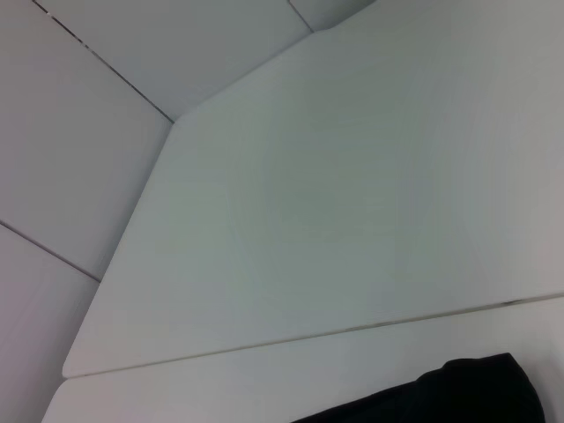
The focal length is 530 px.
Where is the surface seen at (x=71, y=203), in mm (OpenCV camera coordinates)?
(-382, -17, 953)

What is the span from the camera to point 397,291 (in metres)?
0.476

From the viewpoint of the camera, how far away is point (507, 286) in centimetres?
40.8

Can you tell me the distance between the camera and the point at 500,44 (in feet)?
1.914

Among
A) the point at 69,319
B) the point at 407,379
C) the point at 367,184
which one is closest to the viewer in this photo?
the point at 407,379

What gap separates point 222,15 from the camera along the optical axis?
94.4 centimetres

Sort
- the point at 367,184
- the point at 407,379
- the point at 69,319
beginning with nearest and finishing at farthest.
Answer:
the point at 407,379
the point at 367,184
the point at 69,319

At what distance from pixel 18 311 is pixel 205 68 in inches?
21.46

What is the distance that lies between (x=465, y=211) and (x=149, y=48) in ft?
2.487

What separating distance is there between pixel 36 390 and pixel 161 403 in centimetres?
33.5

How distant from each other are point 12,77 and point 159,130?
296mm

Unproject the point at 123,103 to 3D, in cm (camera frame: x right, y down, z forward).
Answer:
(-33.0, -22.1, 108.4)

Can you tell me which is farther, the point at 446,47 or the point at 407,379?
the point at 446,47

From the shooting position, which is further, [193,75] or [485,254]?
[193,75]

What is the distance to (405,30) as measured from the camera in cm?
73.8

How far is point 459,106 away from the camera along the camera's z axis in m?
0.569

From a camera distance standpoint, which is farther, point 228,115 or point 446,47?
point 228,115

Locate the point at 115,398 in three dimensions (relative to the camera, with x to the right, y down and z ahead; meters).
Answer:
(-0.219, 0.238, 0.688)

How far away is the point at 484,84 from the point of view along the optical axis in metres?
0.563

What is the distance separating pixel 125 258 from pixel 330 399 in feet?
1.868

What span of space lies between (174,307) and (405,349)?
37.9 cm

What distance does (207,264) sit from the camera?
726 millimetres

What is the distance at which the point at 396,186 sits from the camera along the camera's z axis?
1.840ft
